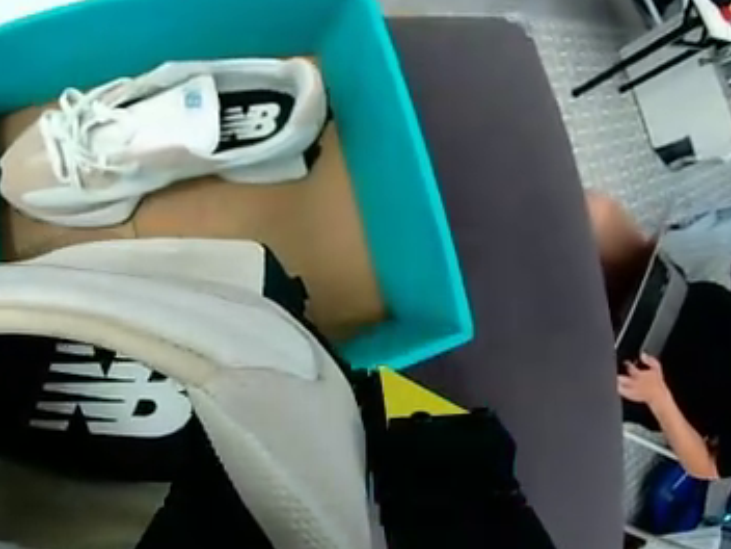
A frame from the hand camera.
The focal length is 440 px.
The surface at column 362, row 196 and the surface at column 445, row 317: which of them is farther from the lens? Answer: surface at column 362, row 196
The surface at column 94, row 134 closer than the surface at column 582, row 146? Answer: yes
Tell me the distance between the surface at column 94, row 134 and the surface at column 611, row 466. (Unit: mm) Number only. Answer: 747
